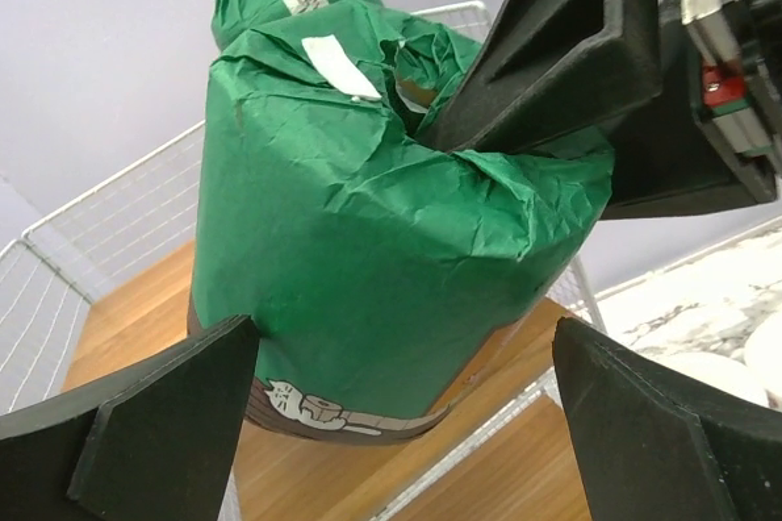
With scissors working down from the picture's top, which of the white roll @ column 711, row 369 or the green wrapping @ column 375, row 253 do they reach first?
the green wrapping

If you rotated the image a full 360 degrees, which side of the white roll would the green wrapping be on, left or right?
left

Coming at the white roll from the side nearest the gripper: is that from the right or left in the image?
left

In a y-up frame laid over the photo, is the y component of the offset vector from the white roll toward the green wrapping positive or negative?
positive

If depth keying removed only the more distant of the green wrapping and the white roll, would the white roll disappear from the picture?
yes

